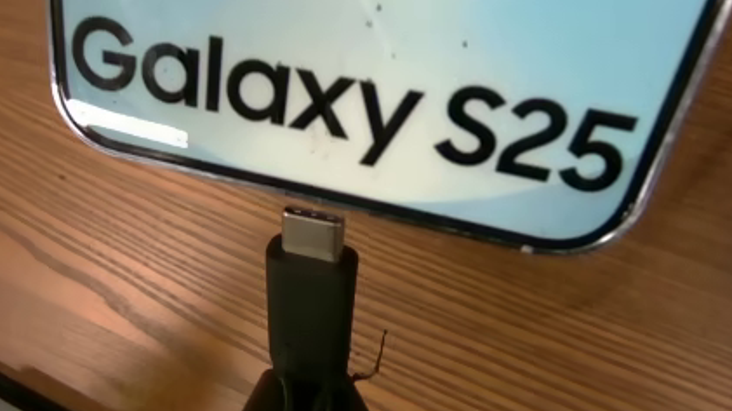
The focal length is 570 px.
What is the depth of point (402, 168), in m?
0.064
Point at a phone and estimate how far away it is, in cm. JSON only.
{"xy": [404, 47], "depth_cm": 6.0}
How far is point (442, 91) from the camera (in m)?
0.060
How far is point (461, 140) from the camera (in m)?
0.061
